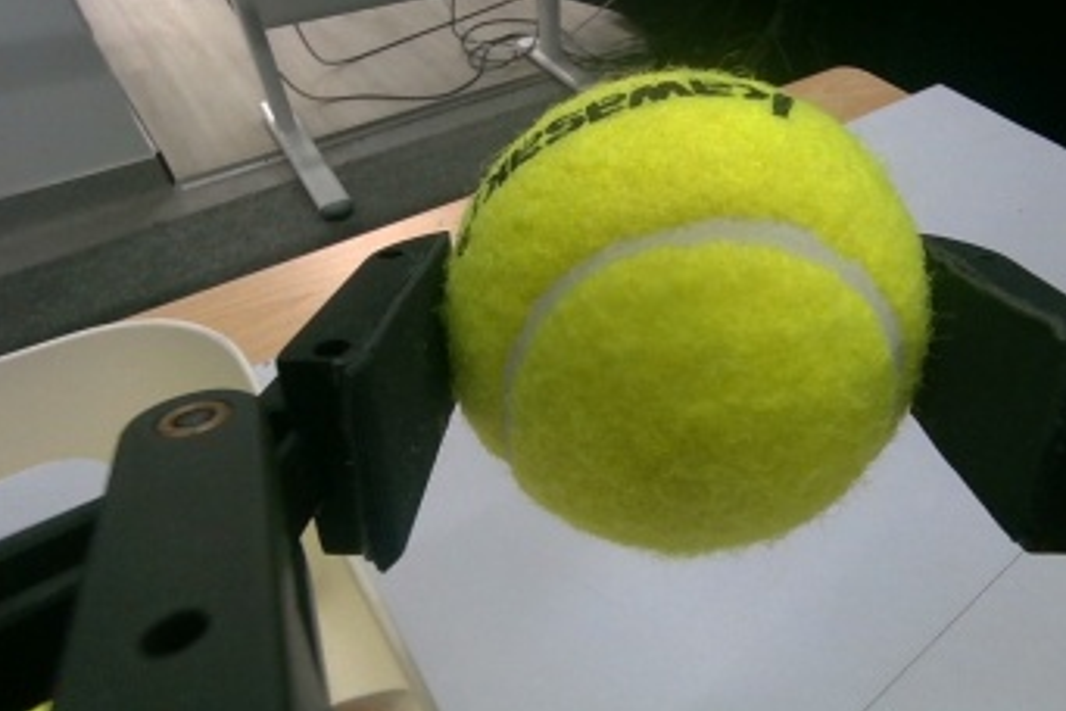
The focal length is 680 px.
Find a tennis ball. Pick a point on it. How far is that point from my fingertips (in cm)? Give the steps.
Where the fingertips would meet: pixel (665, 310), depth ≈ 10.8 cm
Tennis ball: pixel (687, 307), depth ≈ 6.2 cm
Forward = object depth − fingertip depth = 6.2 − 10.8 = -4.6 cm
Right of the fingertips ≈ 0.0 cm
Down from the fingertips ≈ 0.2 cm
Straight-line distance = √(forward² + right² + down²) = √((-4.6)² + 0.0² + 0.2²) = 4.6 cm
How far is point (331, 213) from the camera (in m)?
1.499
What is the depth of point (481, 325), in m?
0.073
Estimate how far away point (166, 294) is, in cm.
134.6
